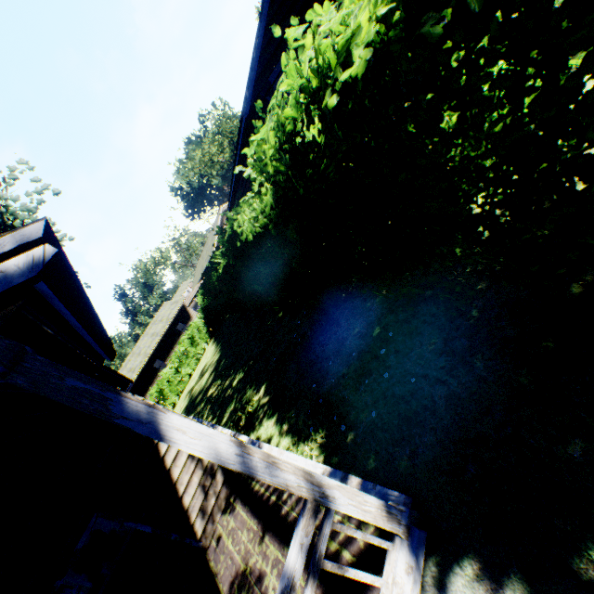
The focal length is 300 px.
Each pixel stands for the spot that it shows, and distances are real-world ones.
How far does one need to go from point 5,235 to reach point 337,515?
158 inches

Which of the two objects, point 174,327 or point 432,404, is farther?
point 174,327

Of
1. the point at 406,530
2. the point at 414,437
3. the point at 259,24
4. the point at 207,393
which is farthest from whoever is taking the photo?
the point at 207,393

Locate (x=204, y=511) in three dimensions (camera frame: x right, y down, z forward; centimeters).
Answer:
(-192, 447, 618)

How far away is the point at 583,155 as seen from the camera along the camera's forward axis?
1.67 metres

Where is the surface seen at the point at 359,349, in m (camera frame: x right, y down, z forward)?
(1.09, 0.91, 5.15)

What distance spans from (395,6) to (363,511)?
335 cm

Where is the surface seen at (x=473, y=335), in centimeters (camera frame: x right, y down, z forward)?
(196, 43, 329)

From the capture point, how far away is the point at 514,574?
2.03 m

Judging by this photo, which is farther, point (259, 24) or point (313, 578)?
point (259, 24)

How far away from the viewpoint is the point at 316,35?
1.79 meters

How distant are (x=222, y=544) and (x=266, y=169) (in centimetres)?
654

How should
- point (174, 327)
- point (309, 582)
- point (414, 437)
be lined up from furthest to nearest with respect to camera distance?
point (174, 327)
point (414, 437)
point (309, 582)

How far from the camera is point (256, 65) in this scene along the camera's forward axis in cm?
923

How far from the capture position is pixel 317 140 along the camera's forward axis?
9.84ft

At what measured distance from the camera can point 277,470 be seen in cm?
228

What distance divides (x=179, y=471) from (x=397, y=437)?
494 cm

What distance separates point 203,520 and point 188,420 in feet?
18.4

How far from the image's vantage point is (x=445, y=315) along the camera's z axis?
3.82 meters

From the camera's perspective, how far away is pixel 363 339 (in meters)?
5.22

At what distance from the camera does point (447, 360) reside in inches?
135

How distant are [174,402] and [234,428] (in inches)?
749

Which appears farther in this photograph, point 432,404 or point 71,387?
point 432,404
